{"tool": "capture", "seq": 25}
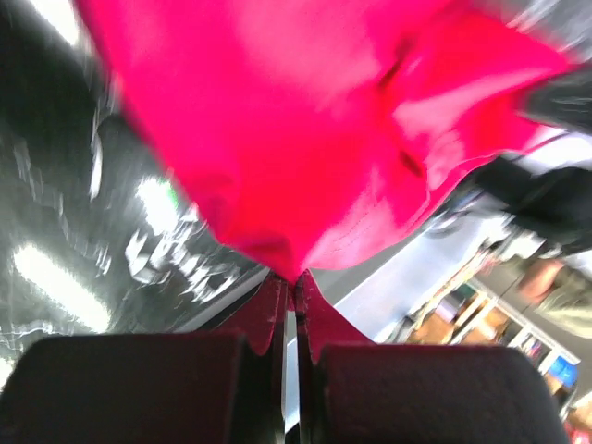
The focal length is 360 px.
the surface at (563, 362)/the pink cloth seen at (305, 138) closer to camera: The pink cloth seen at (305, 138)
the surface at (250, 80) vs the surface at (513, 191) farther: The surface at (513, 191)
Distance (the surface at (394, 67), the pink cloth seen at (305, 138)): 2.4 in
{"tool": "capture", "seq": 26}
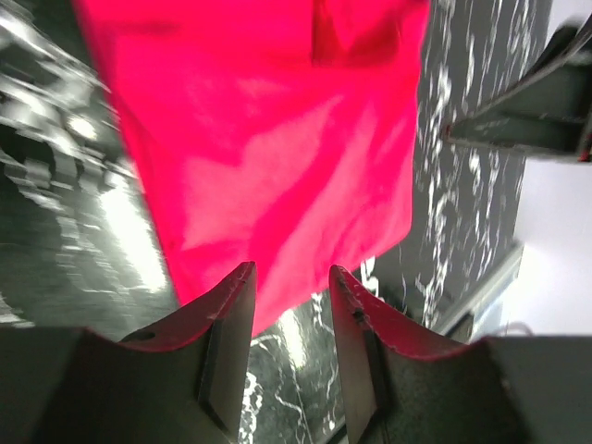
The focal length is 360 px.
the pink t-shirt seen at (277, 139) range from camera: 9.5 in
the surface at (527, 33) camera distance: 17.9 in
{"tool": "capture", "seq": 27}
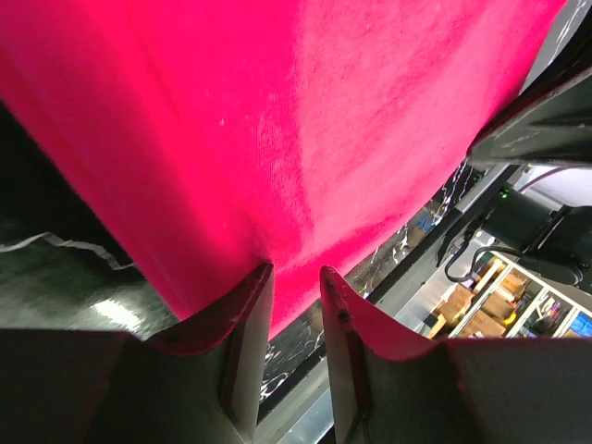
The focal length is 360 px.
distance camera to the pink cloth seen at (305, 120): 4.3 in
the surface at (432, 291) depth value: 23.6 in
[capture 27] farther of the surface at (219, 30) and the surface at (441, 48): The surface at (441, 48)
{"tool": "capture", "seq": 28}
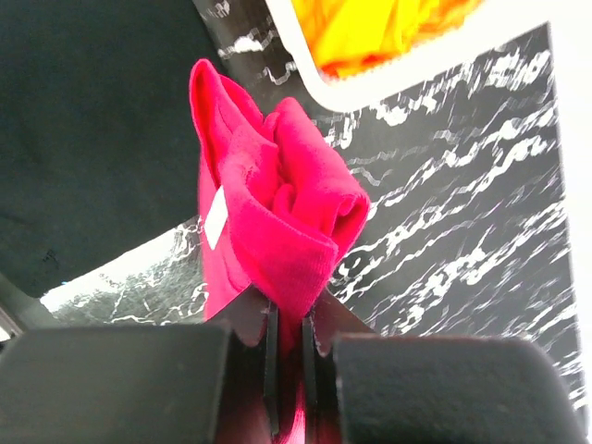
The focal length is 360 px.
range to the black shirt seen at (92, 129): 12.0 in
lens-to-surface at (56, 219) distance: 12.4 in
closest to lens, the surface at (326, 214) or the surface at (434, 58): The surface at (326, 214)
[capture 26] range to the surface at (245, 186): 9.2 in
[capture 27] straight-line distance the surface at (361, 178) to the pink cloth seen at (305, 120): 1.9 in
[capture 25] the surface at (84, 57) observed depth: 4.4 in
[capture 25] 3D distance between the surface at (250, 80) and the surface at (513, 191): 13.8 in
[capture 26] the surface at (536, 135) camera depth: 9.6 in
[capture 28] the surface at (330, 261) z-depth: 4.0 in
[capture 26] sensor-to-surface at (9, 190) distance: 6.5 in
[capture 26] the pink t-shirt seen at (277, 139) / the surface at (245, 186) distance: 1.5 in
